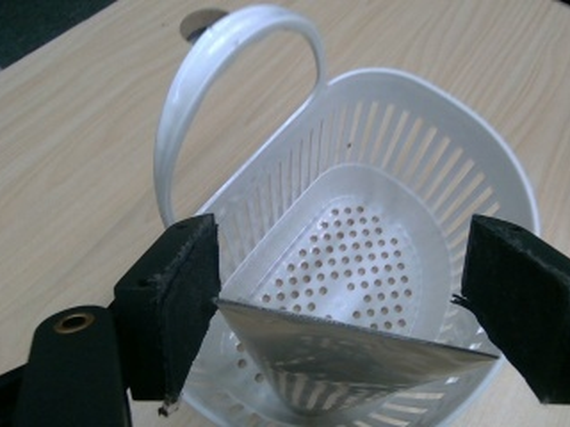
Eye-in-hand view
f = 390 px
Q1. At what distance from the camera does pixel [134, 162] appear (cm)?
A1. 27.3 centimeters

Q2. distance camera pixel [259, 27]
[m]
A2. 0.110 meters

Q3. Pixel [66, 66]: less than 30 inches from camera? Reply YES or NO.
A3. YES

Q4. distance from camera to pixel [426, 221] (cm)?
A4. 22.6 centimeters

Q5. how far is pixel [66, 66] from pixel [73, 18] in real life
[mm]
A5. 1235 millimeters

